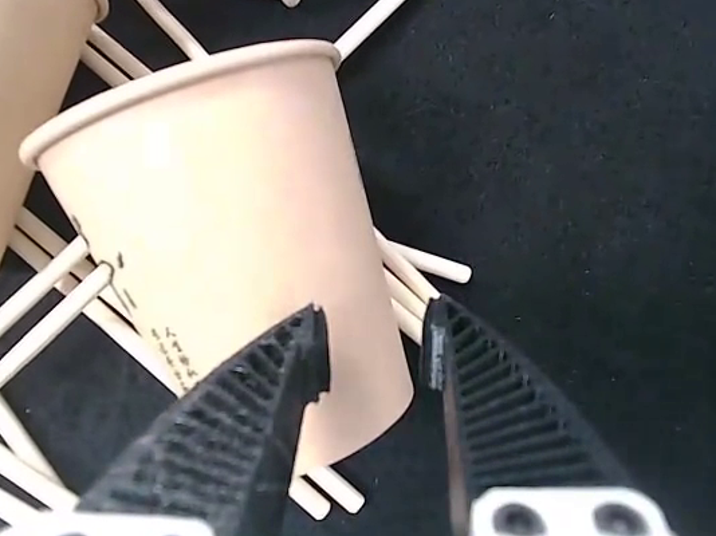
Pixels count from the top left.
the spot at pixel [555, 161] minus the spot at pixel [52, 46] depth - 3.2 centimetres.
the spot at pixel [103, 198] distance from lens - 12.9 centimetres.
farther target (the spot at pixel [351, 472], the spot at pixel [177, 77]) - The spot at pixel [351, 472].
